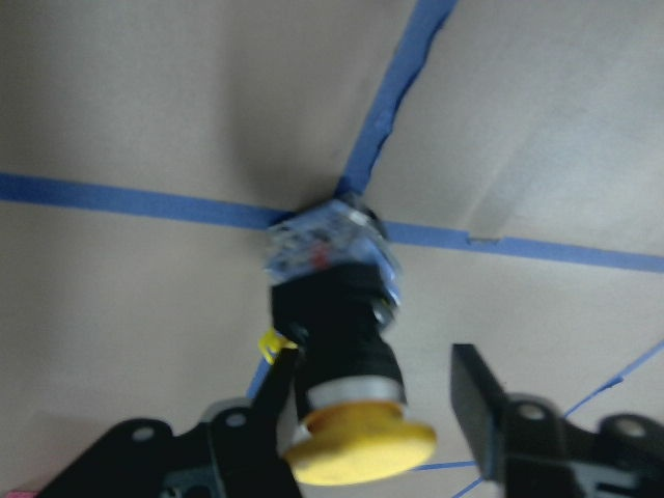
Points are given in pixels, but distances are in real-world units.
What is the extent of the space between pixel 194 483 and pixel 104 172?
8.7 centimetres

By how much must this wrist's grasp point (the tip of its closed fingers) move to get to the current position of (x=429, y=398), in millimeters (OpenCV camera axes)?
(42, 53, 135)

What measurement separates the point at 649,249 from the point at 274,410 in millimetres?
194

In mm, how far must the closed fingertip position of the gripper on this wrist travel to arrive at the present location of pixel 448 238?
59

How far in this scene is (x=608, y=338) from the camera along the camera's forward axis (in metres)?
0.283

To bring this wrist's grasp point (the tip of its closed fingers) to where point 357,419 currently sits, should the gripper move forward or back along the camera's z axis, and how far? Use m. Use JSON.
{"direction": "back", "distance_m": 0.039}

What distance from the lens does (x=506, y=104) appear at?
0.147 m

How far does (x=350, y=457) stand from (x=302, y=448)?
0.012 metres

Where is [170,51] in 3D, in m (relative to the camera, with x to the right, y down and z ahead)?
(-0.041, -0.047, 0.116)

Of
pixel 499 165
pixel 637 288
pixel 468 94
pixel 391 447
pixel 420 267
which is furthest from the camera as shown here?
pixel 637 288

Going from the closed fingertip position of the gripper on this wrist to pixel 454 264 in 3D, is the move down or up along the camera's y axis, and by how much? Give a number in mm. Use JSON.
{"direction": "up", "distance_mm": 32}

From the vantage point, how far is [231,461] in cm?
8.8

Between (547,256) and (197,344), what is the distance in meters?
0.155

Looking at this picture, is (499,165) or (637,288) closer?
(499,165)

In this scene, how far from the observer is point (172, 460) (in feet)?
0.326

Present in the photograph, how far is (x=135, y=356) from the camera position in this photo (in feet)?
0.667

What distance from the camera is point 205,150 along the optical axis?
0.138m

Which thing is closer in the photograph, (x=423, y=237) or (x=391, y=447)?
(x=391, y=447)

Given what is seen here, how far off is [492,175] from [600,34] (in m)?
0.052

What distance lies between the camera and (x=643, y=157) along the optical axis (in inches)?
6.92

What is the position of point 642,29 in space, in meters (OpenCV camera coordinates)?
(0.086, -0.062, 0.137)

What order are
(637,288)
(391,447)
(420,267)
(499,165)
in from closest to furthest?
(391,447) → (499,165) → (420,267) → (637,288)

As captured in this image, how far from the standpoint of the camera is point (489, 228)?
0.188 meters

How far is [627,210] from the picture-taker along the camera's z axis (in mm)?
197

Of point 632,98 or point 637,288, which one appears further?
point 637,288

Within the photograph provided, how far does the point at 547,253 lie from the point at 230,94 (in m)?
0.149

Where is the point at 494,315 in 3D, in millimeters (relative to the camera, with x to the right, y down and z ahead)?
(75, 34, 237)
